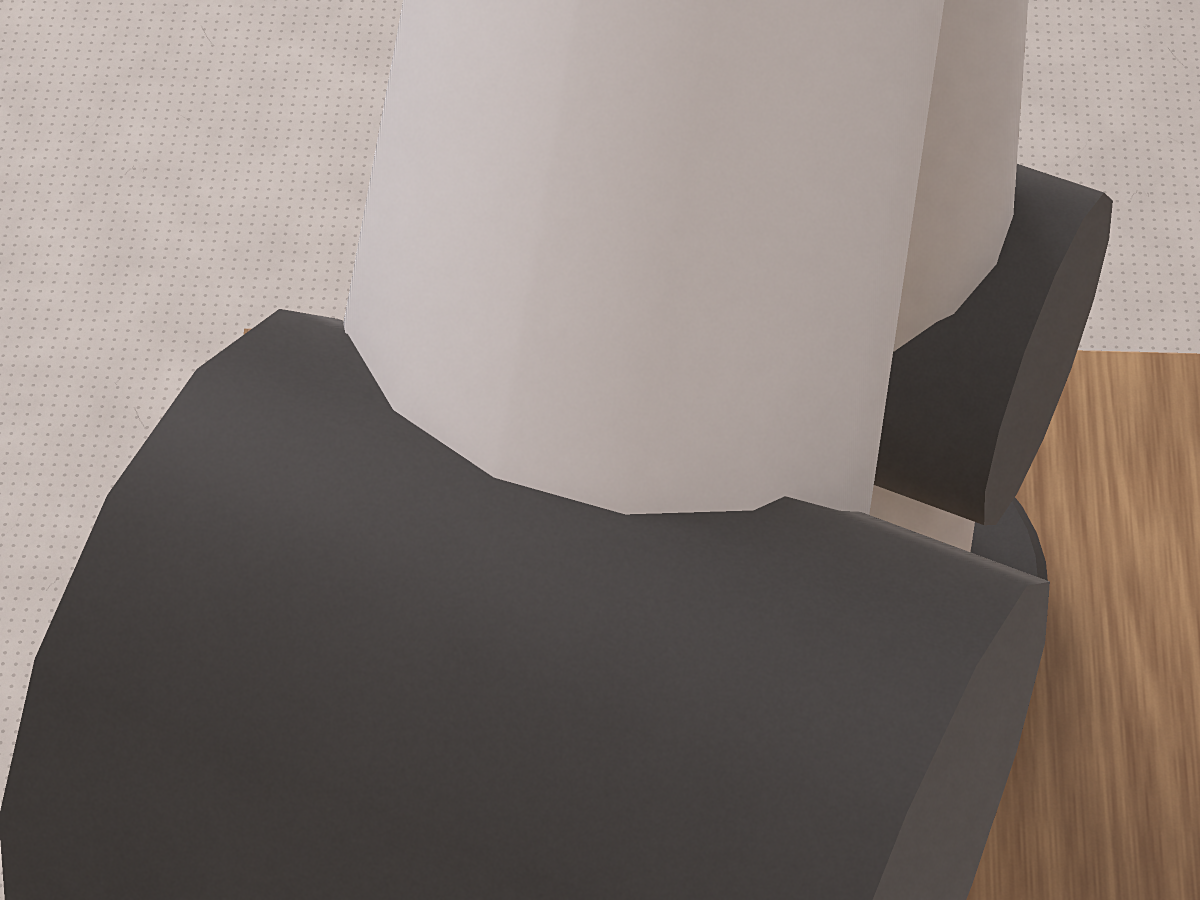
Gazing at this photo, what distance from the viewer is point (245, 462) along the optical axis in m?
0.396

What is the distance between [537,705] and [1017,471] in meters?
0.540

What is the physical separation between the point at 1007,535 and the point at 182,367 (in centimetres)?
121.1

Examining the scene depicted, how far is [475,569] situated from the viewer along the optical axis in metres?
0.385

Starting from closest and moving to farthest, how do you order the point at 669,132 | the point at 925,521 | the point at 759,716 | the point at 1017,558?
the point at 759,716
the point at 669,132
the point at 925,521
the point at 1017,558

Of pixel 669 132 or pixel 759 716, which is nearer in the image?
pixel 759 716

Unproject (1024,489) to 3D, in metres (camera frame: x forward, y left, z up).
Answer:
(1.073, -0.154, -0.014)

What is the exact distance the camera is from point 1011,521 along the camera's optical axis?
102.2 cm

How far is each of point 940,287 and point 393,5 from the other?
1.591 m

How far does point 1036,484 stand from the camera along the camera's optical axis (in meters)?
1.074

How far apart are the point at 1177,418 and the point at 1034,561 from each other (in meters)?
0.114

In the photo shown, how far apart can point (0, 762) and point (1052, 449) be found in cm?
105.0

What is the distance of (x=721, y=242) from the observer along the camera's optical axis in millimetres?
403

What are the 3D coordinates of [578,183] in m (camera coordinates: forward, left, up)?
(0.403, 0.003, 0.036)

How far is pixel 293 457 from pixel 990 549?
64.4 cm

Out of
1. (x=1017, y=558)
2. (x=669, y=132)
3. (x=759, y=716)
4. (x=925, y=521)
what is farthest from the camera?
(x=1017, y=558)

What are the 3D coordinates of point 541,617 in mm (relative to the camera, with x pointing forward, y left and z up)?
(381, 8, -22)

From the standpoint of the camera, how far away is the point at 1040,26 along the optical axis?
91.85 inches

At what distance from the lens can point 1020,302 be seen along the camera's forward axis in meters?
0.831

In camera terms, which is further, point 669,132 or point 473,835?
point 669,132

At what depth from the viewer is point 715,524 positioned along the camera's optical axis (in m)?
0.394

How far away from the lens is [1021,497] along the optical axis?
1.071 meters
